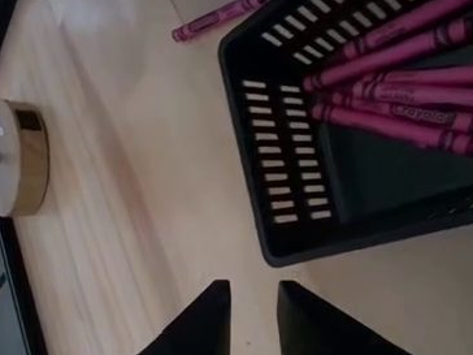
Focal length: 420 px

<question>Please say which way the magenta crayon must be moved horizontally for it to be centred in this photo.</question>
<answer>left</answer>
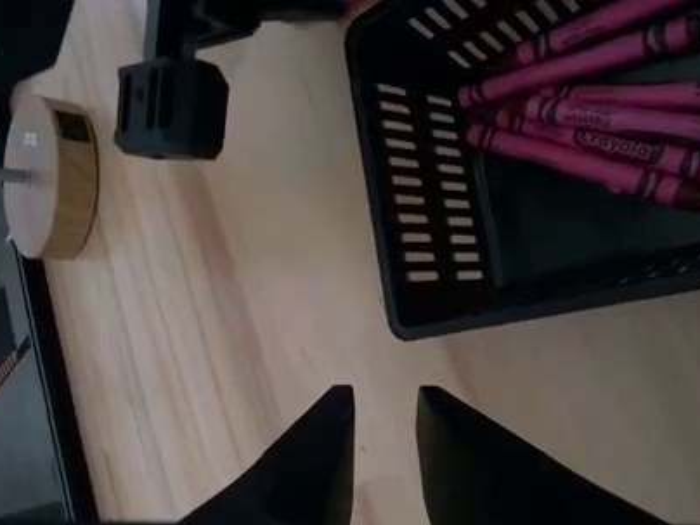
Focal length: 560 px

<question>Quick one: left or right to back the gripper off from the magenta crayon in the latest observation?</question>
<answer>left</answer>
